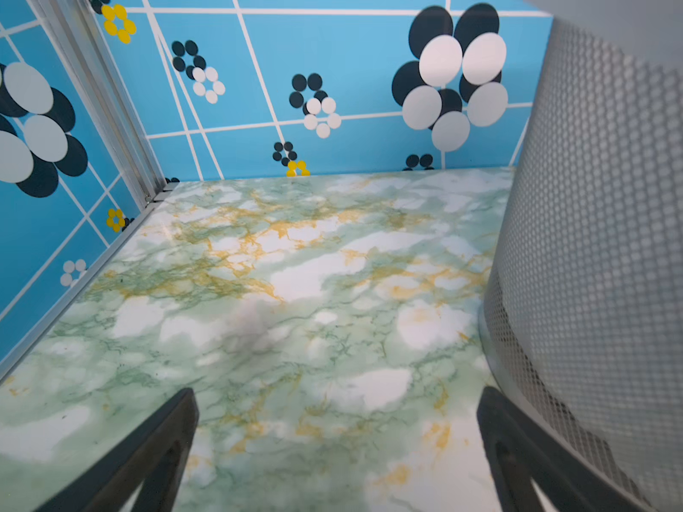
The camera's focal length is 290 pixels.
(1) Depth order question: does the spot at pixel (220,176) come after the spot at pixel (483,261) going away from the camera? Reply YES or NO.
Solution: YES
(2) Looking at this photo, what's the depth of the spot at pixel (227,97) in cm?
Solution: 39.8 cm from the camera.
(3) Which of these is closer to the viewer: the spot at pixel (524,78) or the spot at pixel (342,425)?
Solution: I'd say the spot at pixel (342,425).
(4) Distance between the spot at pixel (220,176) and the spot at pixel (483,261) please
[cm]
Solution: roughly 40.4 cm
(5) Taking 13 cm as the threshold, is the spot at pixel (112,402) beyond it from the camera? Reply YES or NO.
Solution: YES
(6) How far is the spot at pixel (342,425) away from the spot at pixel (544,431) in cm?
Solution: ~12.7 cm
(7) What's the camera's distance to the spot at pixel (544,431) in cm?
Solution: Close to 7.7 cm.
